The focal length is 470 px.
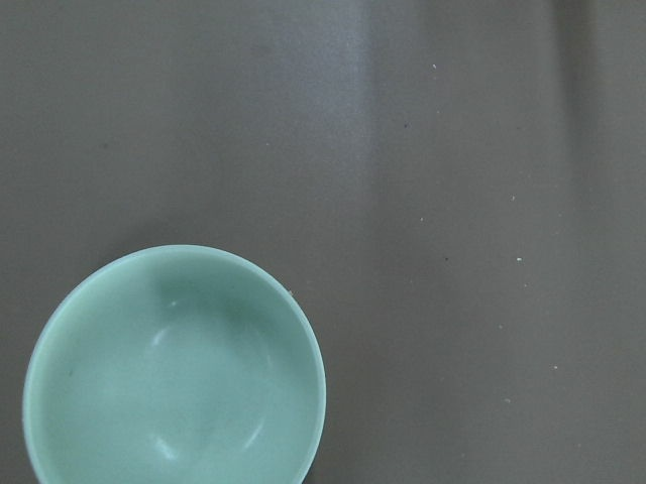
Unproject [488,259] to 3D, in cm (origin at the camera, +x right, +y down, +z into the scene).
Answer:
(9.6, 1.1, 27.5)

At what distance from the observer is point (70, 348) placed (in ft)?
0.74

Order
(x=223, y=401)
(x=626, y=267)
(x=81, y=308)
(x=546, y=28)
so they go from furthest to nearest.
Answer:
(x=546, y=28)
(x=626, y=267)
(x=223, y=401)
(x=81, y=308)

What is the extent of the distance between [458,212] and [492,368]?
3.62 inches

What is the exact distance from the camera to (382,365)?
265 mm

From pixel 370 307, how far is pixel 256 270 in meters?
0.08

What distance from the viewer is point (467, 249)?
0.904 ft

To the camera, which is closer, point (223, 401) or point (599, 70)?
point (223, 401)

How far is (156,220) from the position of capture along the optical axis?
0.28m

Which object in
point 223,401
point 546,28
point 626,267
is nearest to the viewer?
point 223,401

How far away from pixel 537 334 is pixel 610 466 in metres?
0.08

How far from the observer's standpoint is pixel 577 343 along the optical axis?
26.8 cm

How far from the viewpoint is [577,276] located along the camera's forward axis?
27.4cm

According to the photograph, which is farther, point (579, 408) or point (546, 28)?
point (546, 28)

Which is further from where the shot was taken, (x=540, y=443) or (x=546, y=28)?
(x=546, y=28)

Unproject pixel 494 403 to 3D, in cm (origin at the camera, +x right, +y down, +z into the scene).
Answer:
(9.5, 9.2, 26.2)

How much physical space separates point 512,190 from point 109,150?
24.4 centimetres

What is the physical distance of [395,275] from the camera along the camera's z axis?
0.894 ft

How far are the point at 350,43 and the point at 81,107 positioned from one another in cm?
17.1

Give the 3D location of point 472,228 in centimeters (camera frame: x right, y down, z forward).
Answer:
(8.8, -0.7, 27.7)

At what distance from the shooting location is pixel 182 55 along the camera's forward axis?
292 mm

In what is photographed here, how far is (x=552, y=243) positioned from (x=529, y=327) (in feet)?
0.17

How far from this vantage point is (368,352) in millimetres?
266
